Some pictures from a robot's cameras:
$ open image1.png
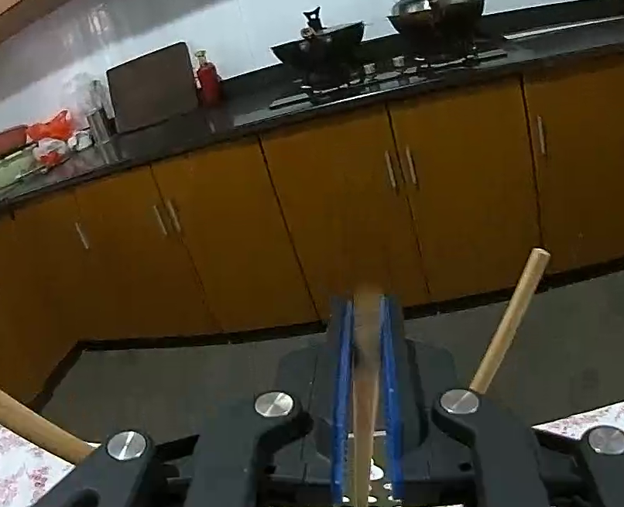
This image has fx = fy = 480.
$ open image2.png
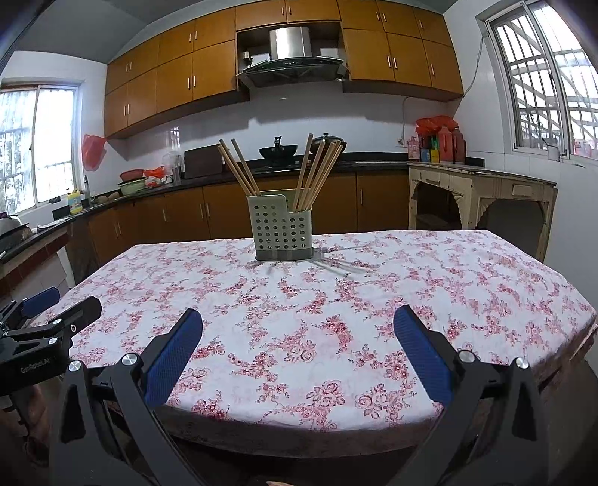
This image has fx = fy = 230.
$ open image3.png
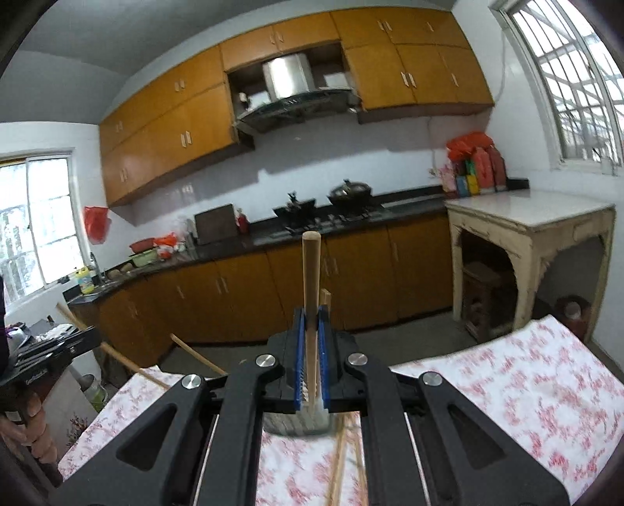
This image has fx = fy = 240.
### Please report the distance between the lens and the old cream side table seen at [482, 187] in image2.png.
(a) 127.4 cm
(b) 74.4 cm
(b)

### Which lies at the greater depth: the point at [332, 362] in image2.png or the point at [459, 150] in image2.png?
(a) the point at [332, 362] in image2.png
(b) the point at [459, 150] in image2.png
(b)

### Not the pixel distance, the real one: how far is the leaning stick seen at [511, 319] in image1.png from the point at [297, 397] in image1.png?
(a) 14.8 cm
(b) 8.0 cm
(a)

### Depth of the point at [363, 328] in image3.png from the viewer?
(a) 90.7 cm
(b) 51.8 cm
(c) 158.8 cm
(c)

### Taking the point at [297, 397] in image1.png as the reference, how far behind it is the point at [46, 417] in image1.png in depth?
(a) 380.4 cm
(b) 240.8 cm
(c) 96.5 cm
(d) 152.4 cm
(d)

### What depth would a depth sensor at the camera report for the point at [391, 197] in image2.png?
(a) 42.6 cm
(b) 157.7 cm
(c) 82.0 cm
(b)

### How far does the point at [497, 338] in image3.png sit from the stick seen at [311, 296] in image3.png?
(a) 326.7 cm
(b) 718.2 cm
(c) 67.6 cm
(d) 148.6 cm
(d)

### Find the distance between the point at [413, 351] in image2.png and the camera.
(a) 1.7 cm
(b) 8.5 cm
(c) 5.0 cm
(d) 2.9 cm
(b)

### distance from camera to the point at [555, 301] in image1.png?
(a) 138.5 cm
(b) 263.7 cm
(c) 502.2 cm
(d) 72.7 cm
(a)

